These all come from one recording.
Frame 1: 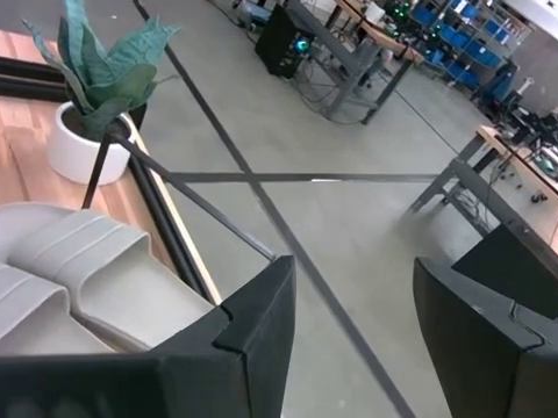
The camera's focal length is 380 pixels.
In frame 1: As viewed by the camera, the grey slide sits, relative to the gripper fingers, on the left.
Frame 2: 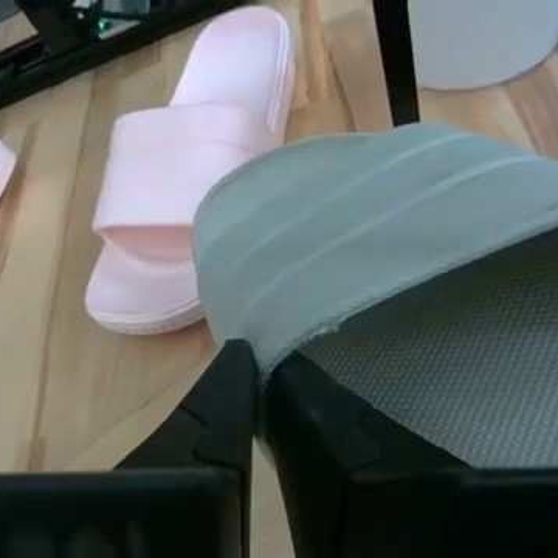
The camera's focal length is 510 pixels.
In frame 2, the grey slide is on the right.
